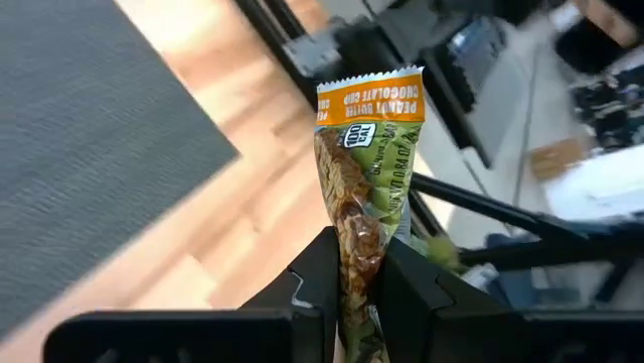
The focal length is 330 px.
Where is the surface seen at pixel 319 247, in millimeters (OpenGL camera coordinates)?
(-1, -17, -88)

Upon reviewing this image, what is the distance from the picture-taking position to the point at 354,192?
0.281ft

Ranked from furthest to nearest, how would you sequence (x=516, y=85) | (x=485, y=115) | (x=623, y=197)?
(x=623, y=197), (x=516, y=85), (x=485, y=115)

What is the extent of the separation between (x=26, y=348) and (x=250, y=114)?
0.30 meters

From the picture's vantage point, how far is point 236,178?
0.38 meters

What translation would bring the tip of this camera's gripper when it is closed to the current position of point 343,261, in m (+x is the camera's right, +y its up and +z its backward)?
(-0.005, -0.001, 0.025)

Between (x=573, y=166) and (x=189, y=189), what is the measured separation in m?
4.26

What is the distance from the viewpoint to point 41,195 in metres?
0.26

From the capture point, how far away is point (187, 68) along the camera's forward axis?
1.241ft

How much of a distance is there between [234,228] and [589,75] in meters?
0.33

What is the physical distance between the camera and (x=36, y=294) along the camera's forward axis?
0.24 meters

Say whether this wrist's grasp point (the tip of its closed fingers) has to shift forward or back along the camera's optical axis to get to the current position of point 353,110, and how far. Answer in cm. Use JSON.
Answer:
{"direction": "back", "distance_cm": 1.9}

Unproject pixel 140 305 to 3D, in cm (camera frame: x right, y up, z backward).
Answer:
(-16.2, -10.5, -28.3)

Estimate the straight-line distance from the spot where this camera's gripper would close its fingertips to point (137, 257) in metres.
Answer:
0.26

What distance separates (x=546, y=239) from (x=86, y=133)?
1.801 feet

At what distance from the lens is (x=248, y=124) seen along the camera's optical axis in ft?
1.35

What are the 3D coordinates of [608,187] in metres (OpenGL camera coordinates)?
(2.971, -0.025, -3.374)

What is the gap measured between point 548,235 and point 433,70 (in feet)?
1.40

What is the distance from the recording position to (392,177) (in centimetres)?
8.4

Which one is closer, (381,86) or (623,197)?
(381,86)

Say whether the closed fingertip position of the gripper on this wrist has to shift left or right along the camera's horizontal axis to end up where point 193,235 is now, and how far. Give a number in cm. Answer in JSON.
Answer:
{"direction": "left", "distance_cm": 14.3}

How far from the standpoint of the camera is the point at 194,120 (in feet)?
1.20

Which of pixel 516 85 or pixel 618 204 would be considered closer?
pixel 516 85

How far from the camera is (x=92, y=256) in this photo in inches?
10.63

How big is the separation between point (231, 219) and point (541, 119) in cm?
465.5

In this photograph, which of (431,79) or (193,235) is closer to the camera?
(193,235)

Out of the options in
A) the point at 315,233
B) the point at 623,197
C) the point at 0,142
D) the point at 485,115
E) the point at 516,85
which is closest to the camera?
the point at 0,142
